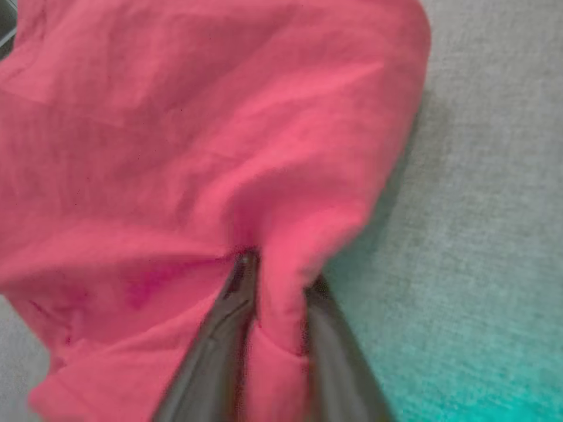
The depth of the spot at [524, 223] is 74 mm.
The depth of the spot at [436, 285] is 75 mm.
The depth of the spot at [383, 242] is 86 mm.
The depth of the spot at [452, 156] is 91 mm.
